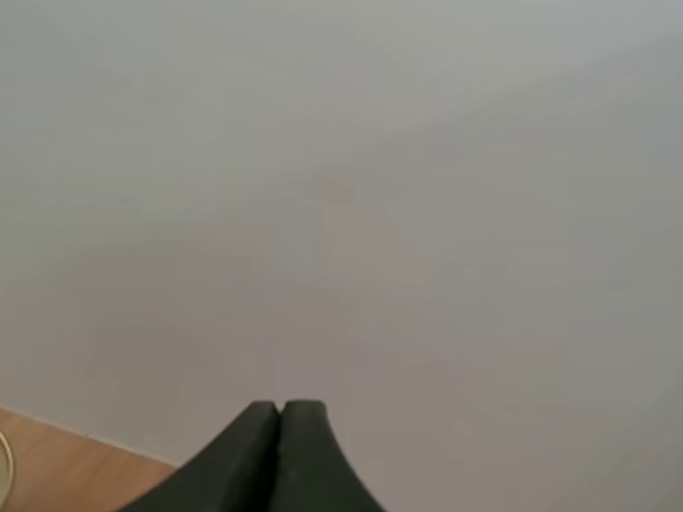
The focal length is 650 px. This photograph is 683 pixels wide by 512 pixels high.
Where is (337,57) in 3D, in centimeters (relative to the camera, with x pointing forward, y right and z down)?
(44.3, -0.3, -13.6)

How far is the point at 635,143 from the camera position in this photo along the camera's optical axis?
17.14 inches

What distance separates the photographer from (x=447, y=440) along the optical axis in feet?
1.65

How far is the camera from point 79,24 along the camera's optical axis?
457 mm

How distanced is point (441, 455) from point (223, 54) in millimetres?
341

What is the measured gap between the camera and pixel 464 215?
46.0cm

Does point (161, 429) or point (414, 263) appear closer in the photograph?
point (414, 263)

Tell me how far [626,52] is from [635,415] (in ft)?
0.87

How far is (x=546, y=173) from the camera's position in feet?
1.47

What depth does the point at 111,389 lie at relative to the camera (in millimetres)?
523

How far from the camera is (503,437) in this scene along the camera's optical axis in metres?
0.50

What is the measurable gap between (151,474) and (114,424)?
2.07 inches

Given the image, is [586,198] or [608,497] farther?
[608,497]

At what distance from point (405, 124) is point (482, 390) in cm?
20.7

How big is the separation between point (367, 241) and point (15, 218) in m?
0.27

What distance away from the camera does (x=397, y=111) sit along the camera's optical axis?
1.468 ft

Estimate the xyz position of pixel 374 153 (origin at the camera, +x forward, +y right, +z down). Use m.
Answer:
(0.456, 0.023, -0.072)

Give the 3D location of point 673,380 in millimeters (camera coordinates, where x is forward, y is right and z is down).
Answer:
(472, 246, 93)

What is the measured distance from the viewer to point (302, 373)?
50.2 centimetres

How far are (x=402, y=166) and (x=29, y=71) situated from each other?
0.910ft
